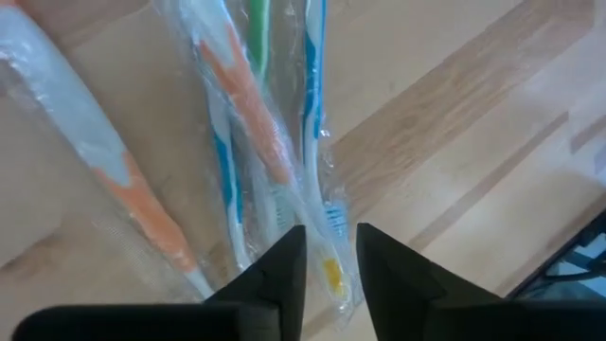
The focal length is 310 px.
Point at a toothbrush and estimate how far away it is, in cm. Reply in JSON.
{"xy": [63, 96], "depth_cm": 9.9}
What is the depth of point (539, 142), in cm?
21.1
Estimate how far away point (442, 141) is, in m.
0.176
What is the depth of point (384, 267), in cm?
7.5
